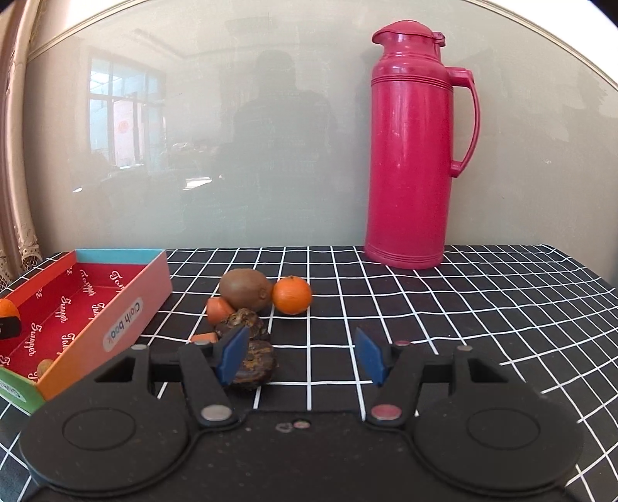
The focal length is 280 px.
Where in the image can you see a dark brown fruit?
[255, 363]

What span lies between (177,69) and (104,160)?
0.778 feet

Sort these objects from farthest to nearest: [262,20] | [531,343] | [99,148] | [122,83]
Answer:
1. [99,148]
2. [122,83]
3. [262,20]
4. [531,343]

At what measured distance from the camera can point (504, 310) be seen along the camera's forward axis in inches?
11.39

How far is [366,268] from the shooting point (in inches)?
16.22

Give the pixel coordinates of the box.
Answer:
(128, 321)

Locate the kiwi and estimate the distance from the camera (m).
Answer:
(243,290), 0.285 m

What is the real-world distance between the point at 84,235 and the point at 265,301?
20.91 inches

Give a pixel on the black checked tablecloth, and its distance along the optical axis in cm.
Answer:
(464, 309), 30.1 cm

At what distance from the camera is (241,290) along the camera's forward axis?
0.935ft

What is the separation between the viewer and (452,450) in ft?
0.14

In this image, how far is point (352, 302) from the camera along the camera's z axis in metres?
0.33

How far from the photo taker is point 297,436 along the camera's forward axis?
50mm

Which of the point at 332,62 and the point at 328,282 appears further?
the point at 332,62

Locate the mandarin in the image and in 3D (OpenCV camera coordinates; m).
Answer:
[292, 295], at (-0.011, 0.034, 0.291)

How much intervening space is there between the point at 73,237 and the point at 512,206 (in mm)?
1001

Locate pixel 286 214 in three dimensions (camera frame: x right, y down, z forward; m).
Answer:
(-0.028, -0.085, 0.511)

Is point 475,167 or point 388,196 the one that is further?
point 475,167

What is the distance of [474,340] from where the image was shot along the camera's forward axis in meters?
0.25

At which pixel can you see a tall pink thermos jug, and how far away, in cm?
(413,155), 35.8 cm

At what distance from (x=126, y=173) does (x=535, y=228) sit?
0.90 m

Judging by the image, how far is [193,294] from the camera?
34.3 centimetres

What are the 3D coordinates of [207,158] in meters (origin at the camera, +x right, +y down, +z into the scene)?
(-0.171, -0.185, 0.473)
